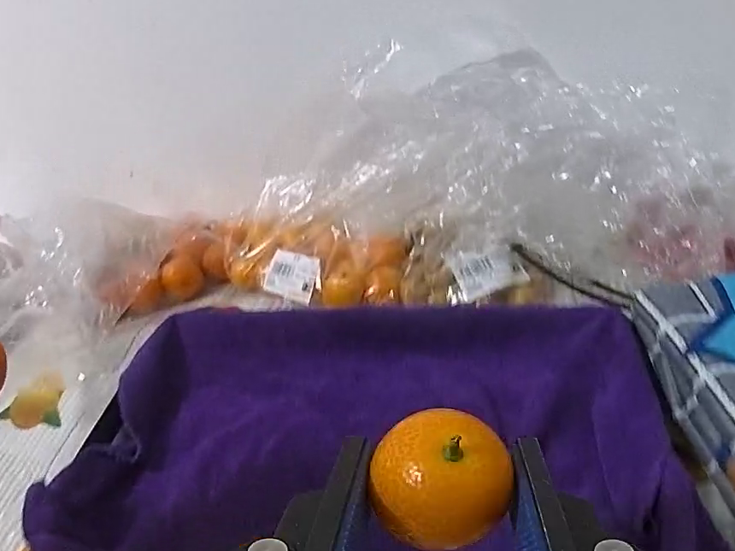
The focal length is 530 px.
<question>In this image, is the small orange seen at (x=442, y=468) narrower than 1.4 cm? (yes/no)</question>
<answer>no</answer>
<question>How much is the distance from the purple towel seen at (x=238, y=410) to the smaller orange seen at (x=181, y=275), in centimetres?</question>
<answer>18.8 cm</answer>
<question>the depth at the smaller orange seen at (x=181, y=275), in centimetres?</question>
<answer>44.4 cm</answer>
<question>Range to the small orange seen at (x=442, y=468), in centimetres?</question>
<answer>10.0 cm</answer>
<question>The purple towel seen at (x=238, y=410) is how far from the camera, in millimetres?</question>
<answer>326 mm</answer>
